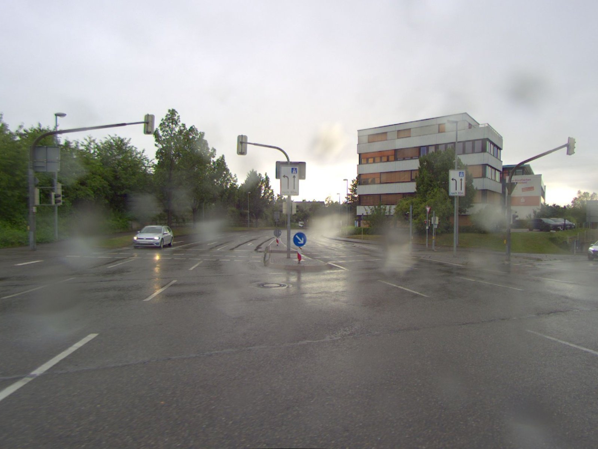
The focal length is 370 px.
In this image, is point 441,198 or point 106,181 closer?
point 106,181

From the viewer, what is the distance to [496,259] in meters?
20.4

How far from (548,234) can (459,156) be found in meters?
14.9

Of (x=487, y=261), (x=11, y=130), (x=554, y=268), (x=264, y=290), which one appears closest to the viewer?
(x=264, y=290)

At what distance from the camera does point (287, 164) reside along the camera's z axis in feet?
63.1

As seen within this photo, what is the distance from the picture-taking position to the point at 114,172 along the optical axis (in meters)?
37.5

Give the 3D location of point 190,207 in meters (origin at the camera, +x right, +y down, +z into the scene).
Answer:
(-17.40, -2.64, 58.62)

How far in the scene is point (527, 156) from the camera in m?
21.8

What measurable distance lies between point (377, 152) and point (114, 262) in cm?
4922

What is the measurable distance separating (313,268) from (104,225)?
24.1 meters

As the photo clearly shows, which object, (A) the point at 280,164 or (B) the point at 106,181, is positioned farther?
(B) the point at 106,181

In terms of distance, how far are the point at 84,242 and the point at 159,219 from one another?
80.7 feet

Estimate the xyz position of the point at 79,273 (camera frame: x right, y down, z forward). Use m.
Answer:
(-6.63, 1.43, 10.92)

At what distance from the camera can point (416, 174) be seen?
4663cm

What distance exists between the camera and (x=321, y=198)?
63.3 ft

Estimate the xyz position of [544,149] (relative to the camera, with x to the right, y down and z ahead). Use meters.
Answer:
(13.65, -4.01, 20.85)

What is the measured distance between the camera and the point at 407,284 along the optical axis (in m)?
10.4

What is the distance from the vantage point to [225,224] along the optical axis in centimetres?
6826

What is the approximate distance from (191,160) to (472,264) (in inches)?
1225

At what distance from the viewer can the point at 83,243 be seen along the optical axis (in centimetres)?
2170

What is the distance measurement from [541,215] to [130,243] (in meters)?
72.8

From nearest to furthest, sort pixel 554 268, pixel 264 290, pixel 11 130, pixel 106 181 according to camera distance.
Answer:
1. pixel 264 290
2. pixel 554 268
3. pixel 11 130
4. pixel 106 181

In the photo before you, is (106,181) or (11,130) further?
(106,181)
